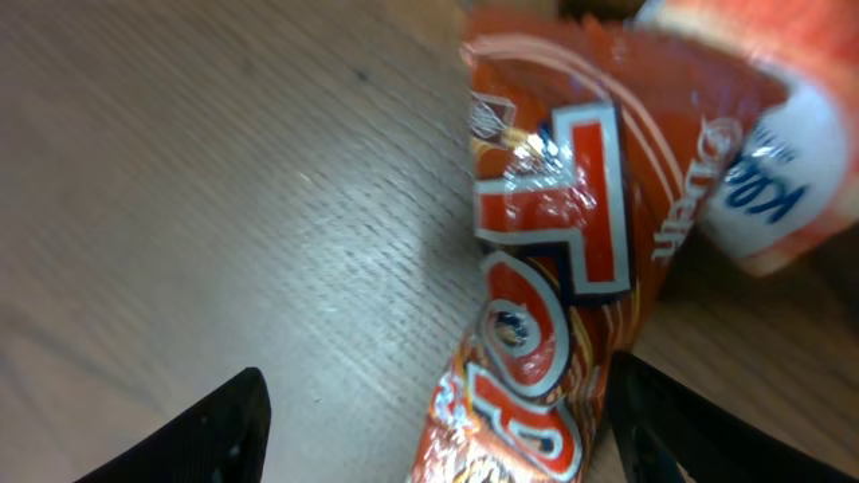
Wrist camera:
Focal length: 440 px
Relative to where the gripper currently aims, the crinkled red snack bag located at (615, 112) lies 1.2 inches to the right and 2.4 inches up.
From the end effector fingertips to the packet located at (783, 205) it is 3.0 inches.
